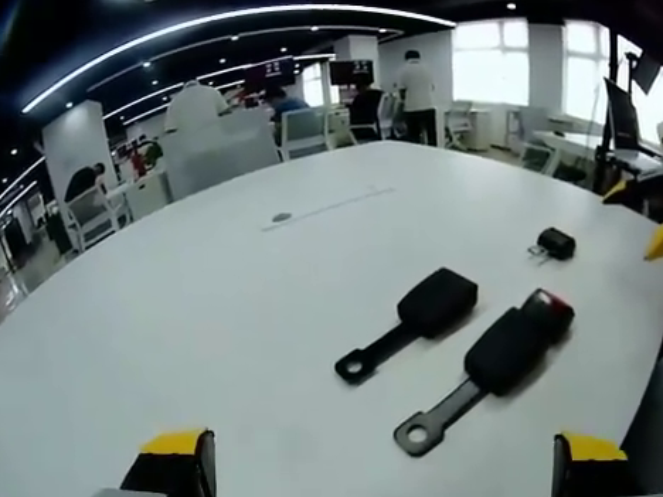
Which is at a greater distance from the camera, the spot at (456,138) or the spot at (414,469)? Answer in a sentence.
Between the spot at (456,138) and the spot at (414,469), the more distant from the lens is the spot at (456,138).
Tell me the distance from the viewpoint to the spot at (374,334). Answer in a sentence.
From where the picture was taken, the spot at (374,334) is about 28 cm away.
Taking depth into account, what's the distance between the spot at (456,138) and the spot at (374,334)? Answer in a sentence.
The estimated distance from the spot at (374,334) to the spot at (456,138) is 430 cm.
